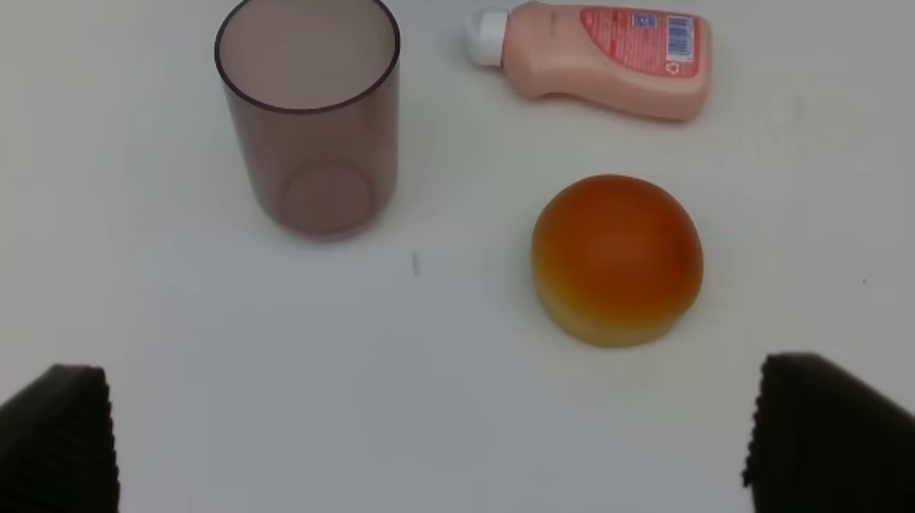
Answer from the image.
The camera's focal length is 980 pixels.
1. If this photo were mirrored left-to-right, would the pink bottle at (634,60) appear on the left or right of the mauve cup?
left
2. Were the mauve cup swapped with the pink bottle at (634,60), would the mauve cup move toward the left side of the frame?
no
